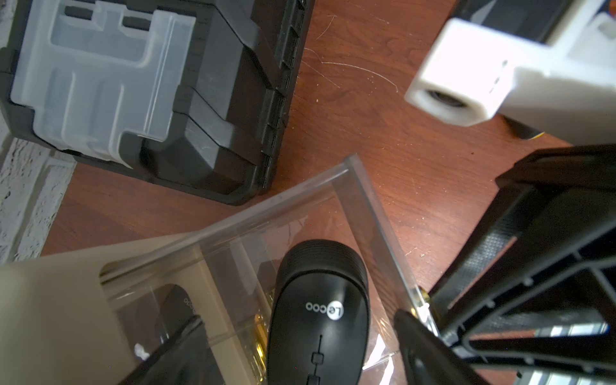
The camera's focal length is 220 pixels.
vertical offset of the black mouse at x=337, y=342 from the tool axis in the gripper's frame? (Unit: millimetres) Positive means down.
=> +29
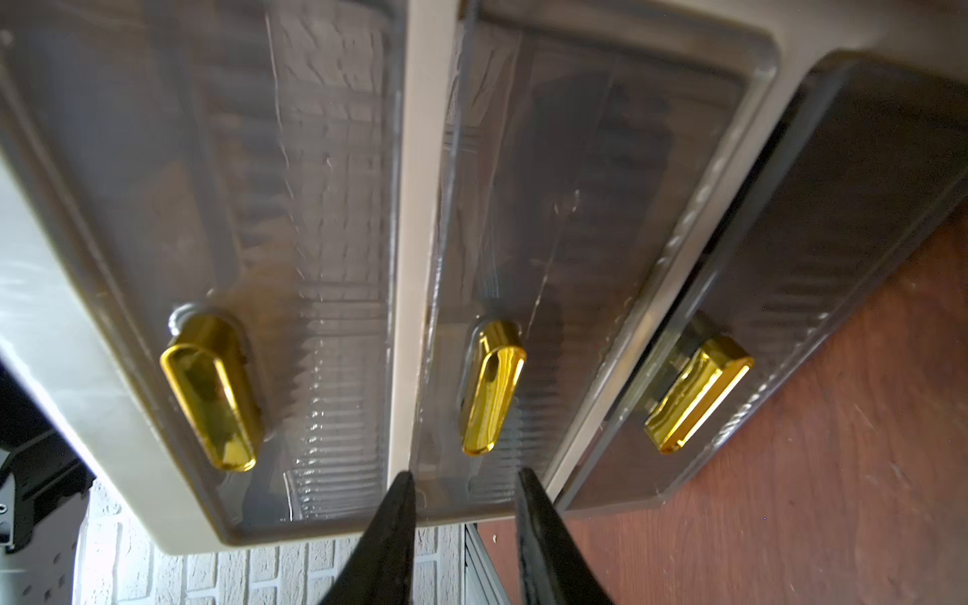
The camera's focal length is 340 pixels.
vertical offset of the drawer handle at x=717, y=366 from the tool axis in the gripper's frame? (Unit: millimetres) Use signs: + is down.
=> -25
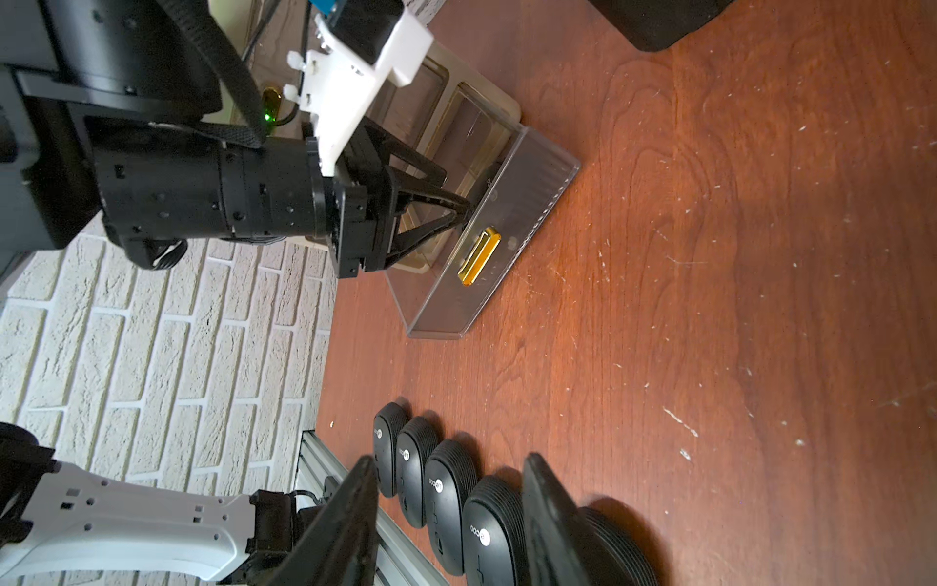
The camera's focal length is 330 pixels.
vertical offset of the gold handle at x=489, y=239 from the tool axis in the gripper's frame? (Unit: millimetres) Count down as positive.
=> -3
